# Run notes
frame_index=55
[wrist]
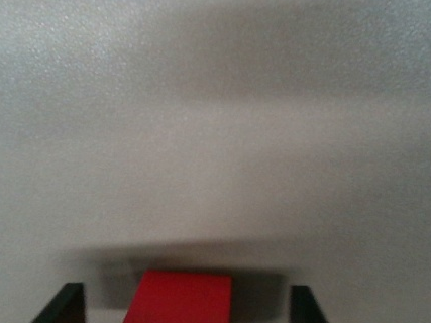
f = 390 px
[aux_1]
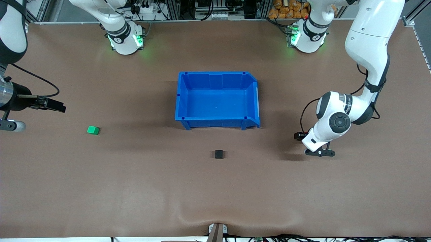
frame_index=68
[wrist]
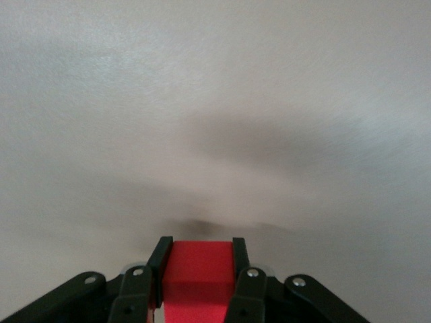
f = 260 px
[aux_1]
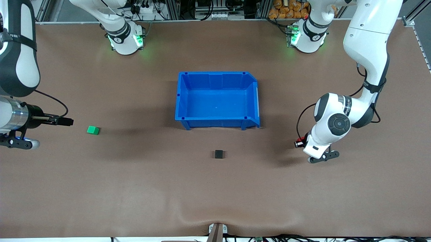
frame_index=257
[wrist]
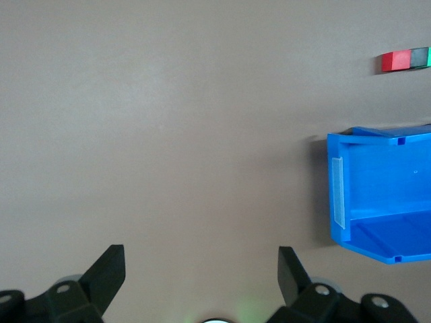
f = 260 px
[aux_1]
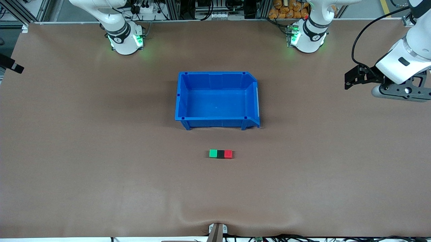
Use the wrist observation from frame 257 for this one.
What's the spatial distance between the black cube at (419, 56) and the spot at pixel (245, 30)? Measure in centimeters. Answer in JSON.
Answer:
{"result_cm": 34.7}
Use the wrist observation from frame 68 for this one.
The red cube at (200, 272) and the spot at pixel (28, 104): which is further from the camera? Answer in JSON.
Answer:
{"result": "spot at pixel (28, 104)"}
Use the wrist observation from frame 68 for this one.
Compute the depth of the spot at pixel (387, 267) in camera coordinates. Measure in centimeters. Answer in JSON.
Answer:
{"result_cm": 19.0}
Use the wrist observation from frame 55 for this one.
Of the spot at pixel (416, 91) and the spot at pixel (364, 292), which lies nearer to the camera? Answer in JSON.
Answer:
{"result": "spot at pixel (416, 91)"}
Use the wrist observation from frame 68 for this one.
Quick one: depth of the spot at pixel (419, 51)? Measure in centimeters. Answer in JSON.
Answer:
{"result_cm": 15.7}
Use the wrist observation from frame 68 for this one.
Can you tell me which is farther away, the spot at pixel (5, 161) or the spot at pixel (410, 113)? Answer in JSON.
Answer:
{"result": "spot at pixel (5, 161)"}
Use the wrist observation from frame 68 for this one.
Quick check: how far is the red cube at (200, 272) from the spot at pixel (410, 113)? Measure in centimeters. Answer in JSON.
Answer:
{"result_cm": 16.1}
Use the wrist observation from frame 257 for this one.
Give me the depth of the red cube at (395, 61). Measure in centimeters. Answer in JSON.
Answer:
{"result_cm": 51.4}
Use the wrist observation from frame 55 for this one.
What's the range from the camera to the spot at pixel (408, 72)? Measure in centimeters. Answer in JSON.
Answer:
{"result_cm": 12.8}
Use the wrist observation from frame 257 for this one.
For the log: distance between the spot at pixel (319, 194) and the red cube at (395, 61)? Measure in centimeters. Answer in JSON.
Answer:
{"result_cm": 31.6}
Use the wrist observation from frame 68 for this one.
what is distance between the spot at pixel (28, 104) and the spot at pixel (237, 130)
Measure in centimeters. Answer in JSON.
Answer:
{"result_cm": 14.6}
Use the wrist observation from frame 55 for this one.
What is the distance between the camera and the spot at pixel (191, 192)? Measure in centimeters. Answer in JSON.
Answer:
{"result_cm": 14.5}
